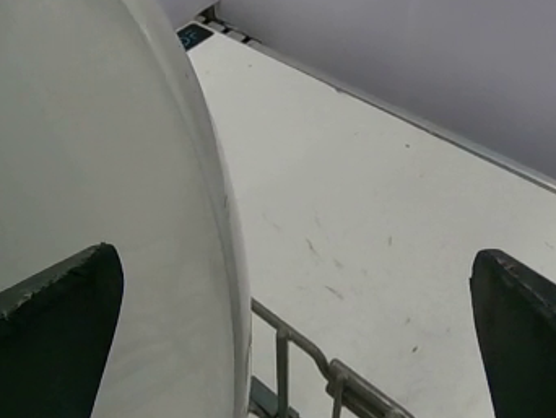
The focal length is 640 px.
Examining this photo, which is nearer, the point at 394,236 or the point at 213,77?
the point at 394,236

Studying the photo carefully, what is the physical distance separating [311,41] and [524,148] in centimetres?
24.4

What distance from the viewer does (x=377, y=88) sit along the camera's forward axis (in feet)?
2.100

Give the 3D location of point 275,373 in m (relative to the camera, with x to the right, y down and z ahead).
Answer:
(-0.001, 0.105, 0.412)

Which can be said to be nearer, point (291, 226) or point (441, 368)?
point (441, 368)

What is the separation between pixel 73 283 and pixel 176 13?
609 mm

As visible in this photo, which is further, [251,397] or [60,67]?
[251,397]

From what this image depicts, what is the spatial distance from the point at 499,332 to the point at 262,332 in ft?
1.061

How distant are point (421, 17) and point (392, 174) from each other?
0.488ft

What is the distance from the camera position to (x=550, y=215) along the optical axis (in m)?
0.496

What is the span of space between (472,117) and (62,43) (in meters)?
0.481

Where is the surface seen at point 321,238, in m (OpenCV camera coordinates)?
(0.033, 0.022, 0.490)

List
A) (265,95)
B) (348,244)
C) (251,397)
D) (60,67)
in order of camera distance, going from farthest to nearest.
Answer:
(265,95), (348,244), (251,397), (60,67)

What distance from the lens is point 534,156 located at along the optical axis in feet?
1.866

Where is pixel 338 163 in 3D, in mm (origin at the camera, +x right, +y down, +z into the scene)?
(52, -39, 543)

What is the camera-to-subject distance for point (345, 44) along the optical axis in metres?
0.635

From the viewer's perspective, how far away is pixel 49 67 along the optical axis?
0.600ft

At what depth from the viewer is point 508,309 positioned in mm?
118

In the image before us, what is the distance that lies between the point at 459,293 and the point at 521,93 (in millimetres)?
201

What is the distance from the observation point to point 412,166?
21.22 inches

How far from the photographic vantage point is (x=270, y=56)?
0.655 m

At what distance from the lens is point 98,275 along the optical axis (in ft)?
0.453

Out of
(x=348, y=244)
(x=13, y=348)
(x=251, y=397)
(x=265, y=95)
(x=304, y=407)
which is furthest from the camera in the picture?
(x=265, y=95)
